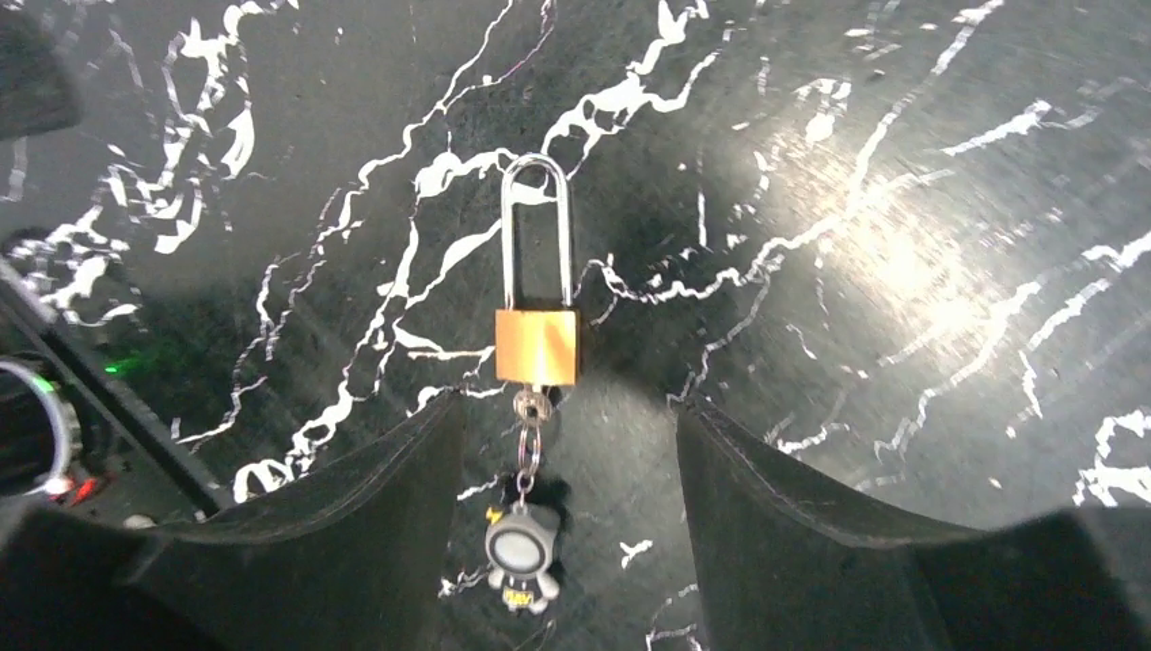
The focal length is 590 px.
**Question:** I'm wondering whether the brass lock is less wide than 1.2 cm.
**Answer:** no

**Question:** Longest visible extent of the brass lock? Use a full sentence.
**Answer:** At its longest, the brass lock measures roughly 8.1 cm.

